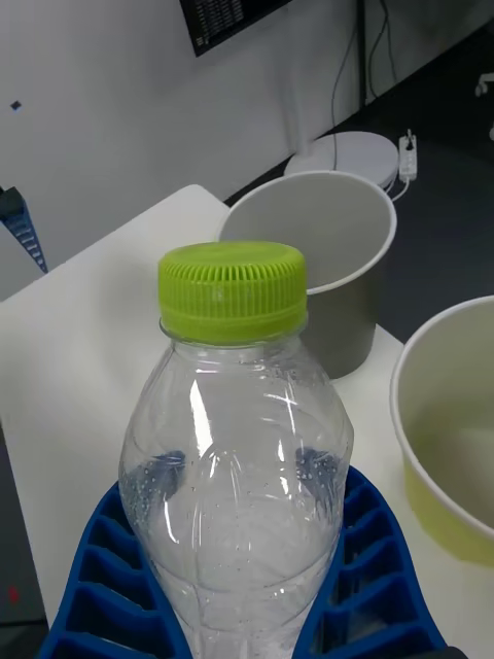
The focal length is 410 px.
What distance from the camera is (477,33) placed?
253.9 cm

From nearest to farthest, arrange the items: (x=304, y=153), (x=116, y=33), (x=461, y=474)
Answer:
(x=461, y=474)
(x=116, y=33)
(x=304, y=153)

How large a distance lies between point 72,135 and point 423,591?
5.845ft

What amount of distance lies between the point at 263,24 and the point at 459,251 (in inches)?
50.90

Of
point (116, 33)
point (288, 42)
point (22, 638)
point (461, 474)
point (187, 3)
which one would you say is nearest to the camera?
point (461, 474)

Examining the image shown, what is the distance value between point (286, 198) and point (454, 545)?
44.6 cm

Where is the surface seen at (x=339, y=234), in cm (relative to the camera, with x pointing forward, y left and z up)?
(56.4, -13.4, 13.8)

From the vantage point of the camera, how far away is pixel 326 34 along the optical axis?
1.95 m

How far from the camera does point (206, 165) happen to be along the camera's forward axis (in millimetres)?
2005

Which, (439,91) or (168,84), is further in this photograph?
(439,91)

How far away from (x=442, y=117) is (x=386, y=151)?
1.489 ft

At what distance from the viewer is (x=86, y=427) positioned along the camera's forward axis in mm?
659

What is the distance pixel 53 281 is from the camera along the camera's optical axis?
92.0 cm

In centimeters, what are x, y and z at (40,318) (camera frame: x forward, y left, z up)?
(85.2, 42.8, 3.0)

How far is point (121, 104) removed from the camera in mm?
1614

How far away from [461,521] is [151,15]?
186.7 cm

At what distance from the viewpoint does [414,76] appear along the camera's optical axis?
2.48m

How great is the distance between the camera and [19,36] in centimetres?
132.1

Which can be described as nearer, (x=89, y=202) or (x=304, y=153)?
(x=89, y=202)

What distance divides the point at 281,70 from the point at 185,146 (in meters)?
0.60

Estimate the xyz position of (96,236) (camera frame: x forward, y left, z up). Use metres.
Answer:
(1.880, 0.683, 0.451)

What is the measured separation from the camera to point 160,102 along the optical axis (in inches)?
66.75

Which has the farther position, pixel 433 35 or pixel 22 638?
pixel 433 35
